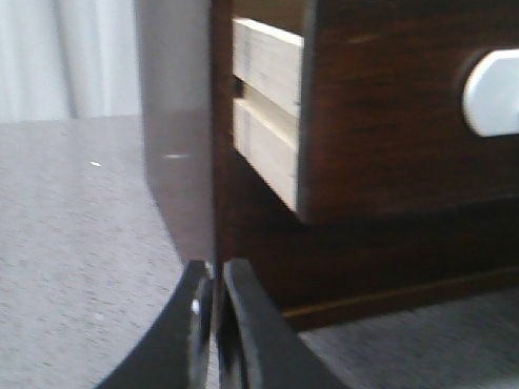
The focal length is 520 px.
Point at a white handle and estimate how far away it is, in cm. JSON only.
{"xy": [508, 91], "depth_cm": 17.3}
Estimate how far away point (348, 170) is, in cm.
17.2
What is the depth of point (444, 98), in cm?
17.1
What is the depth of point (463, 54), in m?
0.168
